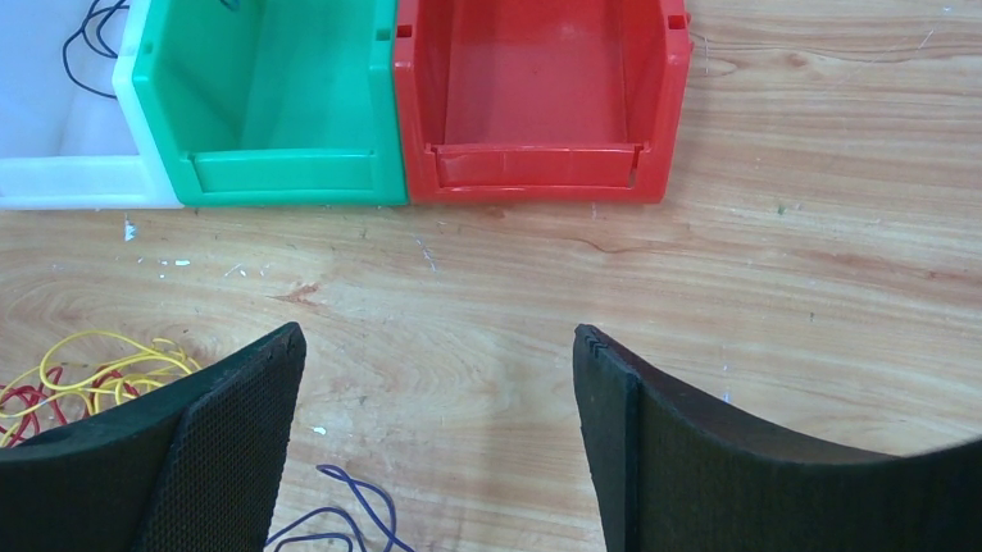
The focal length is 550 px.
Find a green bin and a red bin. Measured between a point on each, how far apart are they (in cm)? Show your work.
Green bin: pixel (264, 89), depth ≈ 33.1 cm
Red bin: pixel (544, 48), depth ≈ 31.6 cm
Gap across the image ≈ 16.7 cm
Depth gap = 33.1 - 31.6 = 1.5 cm
Straight-line distance = √(gap across the image² + depth gap²) = √(16.7² + 1.5²) = 16.8 cm
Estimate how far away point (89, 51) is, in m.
0.353
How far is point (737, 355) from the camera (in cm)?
25.6
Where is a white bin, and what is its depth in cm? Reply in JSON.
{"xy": [33, 140], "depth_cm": 32.0}
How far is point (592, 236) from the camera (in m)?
0.282
